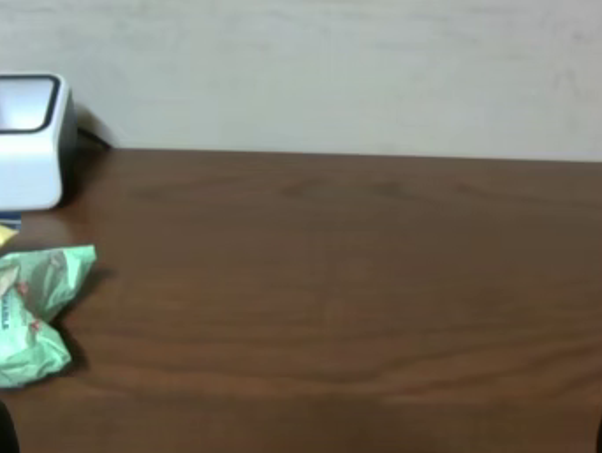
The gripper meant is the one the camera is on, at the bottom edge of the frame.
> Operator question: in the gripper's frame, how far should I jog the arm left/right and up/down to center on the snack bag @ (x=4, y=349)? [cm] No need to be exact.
Left: 16 centimetres, then down: 11 centimetres.
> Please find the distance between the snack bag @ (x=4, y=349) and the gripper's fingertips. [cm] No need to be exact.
26 centimetres.
